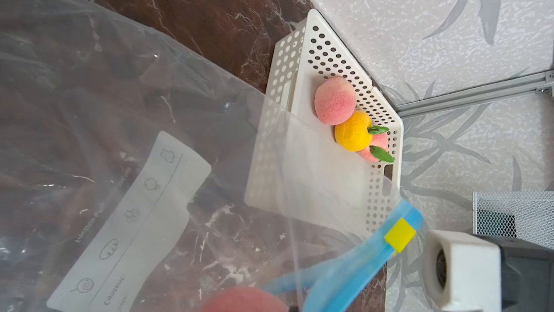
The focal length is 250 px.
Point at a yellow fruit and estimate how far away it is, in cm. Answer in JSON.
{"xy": [352, 137], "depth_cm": 45.7}
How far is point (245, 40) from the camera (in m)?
0.34
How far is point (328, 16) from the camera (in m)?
0.52
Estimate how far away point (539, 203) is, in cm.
52.5
